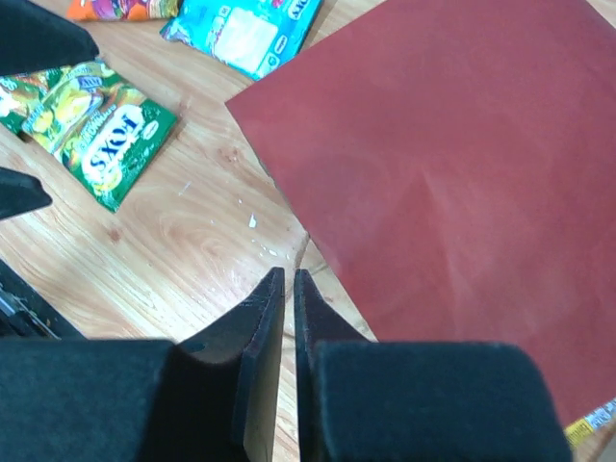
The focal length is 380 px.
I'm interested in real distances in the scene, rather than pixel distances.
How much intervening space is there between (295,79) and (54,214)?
0.377 meters

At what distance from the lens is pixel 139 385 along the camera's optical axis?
31 mm

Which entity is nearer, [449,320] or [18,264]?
[449,320]

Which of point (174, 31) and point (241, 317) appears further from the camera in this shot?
point (174, 31)

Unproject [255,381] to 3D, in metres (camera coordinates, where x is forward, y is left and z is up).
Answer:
(0.051, 0.007, -0.021)

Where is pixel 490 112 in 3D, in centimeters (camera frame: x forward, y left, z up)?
(24.3, -12.1, 7.6)

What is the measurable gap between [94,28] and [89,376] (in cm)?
60.0

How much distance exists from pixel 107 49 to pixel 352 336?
0.546 meters

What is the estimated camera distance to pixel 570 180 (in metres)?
0.221

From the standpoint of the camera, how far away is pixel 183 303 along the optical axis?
422mm

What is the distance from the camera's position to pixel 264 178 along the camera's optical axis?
424mm

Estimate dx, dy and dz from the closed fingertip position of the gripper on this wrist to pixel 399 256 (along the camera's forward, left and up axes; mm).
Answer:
(83, -65, 2)

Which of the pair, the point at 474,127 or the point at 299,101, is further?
the point at 299,101

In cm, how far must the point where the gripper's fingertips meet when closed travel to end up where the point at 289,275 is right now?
25.9

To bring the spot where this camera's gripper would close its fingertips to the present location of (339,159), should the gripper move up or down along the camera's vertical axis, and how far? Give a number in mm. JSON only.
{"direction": "up", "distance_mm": 67}

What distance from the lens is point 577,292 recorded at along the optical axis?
218 millimetres

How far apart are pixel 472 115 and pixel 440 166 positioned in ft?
0.139

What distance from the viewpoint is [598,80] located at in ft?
0.772

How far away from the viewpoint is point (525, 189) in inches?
8.84

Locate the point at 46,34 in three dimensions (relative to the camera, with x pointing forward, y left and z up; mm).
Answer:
(173, 121, 91)

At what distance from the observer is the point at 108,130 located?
43.6cm

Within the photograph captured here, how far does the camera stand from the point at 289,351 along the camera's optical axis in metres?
0.071

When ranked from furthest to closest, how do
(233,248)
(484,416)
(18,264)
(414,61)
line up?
1. (18,264)
2. (233,248)
3. (414,61)
4. (484,416)

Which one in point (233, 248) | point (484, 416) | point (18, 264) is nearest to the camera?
point (484, 416)

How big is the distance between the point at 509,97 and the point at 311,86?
5.25 inches

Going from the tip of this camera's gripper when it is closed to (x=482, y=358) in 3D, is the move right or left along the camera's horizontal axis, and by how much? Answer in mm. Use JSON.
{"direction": "right", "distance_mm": 23}
